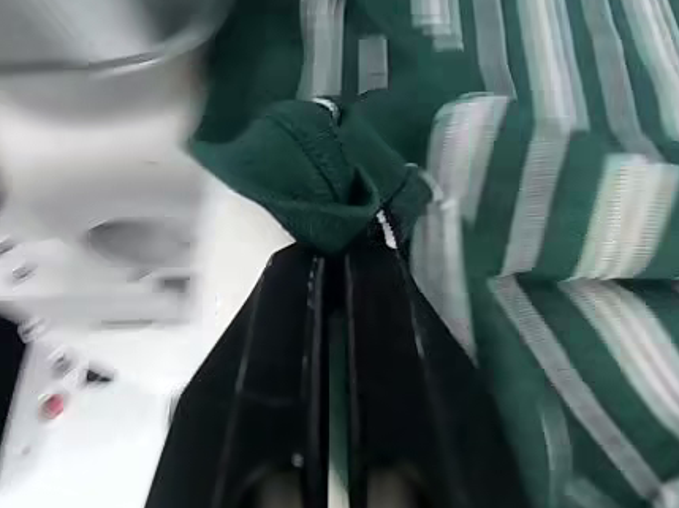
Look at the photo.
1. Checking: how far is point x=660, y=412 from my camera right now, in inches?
Approx. 4.6 in.
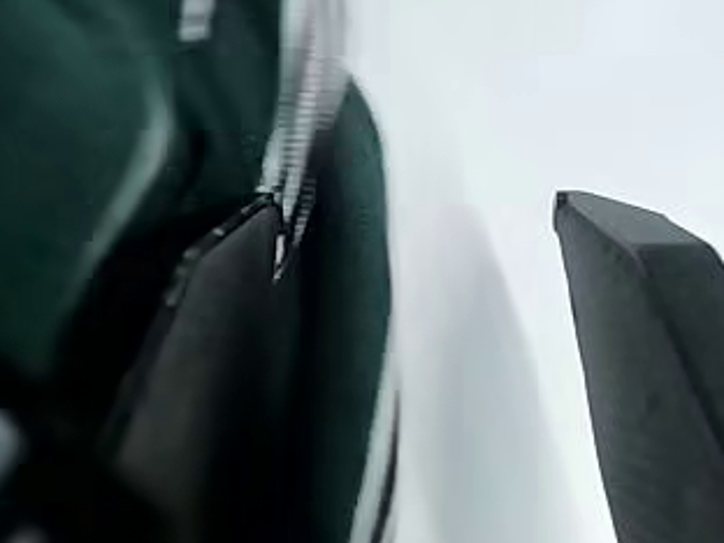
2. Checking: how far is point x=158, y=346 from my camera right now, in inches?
Approx. 2.7 in.
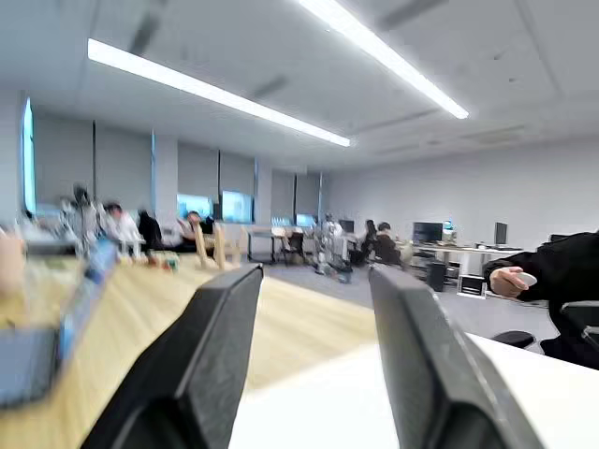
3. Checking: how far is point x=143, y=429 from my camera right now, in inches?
Approx. 2.0 in.
